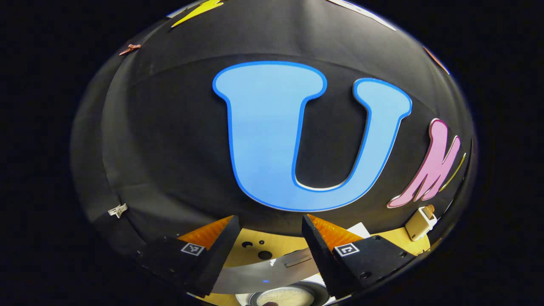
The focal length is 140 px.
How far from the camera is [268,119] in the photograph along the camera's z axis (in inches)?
7.83

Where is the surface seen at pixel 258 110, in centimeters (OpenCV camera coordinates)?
(-2.0, -8.0, 19.4)

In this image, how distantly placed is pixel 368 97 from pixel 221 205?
1.402 ft

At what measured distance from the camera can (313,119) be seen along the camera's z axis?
191 millimetres

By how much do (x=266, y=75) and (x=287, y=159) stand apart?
0.158m

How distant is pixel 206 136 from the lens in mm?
230

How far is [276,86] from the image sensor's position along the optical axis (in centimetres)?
17.4

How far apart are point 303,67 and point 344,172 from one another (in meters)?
0.215

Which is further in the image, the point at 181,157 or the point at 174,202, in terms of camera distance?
the point at 174,202

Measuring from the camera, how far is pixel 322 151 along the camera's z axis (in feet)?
0.703

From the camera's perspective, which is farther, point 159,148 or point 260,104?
point 159,148

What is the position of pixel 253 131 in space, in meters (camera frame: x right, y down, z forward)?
(-0.028, -0.047, 0.211)

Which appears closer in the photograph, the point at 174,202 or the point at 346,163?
the point at 346,163

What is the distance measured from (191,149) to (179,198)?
24.4 cm

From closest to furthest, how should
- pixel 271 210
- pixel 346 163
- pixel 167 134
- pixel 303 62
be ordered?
pixel 303 62, pixel 346 163, pixel 167 134, pixel 271 210

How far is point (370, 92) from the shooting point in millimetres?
149

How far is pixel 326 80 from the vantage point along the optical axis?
158 mm

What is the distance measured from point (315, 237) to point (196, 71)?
0.321 meters

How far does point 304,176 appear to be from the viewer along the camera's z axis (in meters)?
0.243

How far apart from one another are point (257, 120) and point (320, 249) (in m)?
0.200

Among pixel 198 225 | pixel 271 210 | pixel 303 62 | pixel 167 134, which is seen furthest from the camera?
pixel 198 225

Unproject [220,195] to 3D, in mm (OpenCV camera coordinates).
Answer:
(-127, 109, 310)

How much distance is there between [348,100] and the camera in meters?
0.166
